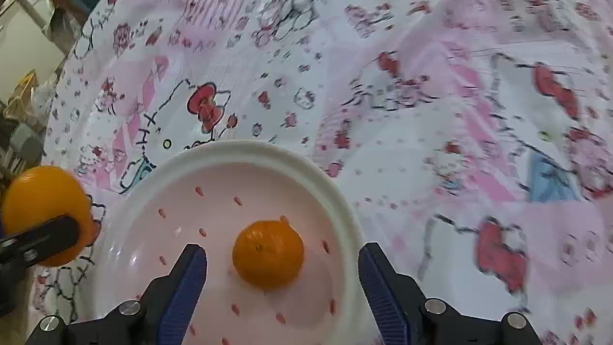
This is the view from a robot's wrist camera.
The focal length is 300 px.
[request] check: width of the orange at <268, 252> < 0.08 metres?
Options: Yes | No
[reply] Yes
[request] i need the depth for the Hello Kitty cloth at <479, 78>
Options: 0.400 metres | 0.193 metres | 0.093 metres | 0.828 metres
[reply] 0.193 metres
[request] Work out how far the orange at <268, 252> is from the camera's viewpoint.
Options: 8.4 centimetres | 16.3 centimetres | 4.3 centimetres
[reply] 16.3 centimetres
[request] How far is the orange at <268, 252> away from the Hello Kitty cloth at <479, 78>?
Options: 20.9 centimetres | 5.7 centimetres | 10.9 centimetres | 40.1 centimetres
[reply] 20.9 centimetres
